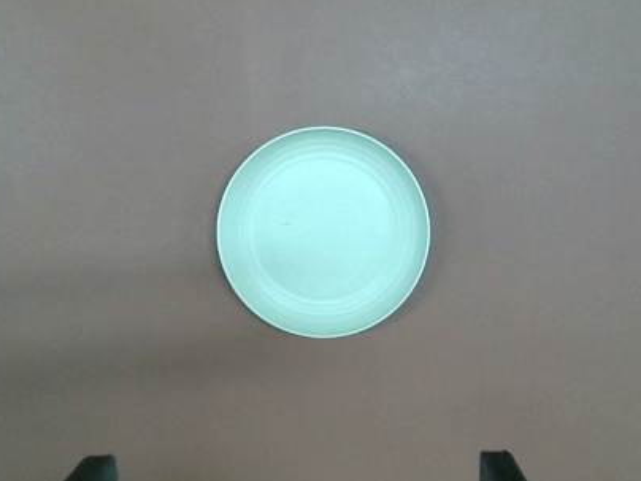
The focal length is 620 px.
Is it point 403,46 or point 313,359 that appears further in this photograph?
point 313,359

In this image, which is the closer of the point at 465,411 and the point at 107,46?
the point at 107,46

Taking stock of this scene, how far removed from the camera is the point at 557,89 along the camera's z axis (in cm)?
64.2

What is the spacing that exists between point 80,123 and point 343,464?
48.0cm

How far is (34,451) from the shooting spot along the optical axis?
2.352 ft

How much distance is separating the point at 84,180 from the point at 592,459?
2.154 feet

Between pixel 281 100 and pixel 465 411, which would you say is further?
pixel 465 411

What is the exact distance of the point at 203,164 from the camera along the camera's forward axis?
66.4 cm

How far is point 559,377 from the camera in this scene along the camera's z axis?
2.260 ft

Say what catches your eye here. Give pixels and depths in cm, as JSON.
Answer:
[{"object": "green plate", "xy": [324, 232], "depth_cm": 66.8}]

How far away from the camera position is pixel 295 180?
26.02 inches

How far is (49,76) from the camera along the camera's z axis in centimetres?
65.5

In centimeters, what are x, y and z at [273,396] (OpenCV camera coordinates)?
(-5.3, 17.7, 70.0)

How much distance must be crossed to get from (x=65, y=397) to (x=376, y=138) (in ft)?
1.50

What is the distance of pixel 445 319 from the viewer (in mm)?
682

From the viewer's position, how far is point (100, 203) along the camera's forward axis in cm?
67.3

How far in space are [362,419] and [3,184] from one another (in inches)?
18.65

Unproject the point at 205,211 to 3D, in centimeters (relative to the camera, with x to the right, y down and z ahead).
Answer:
(-12.4, -3.1, 67.2)
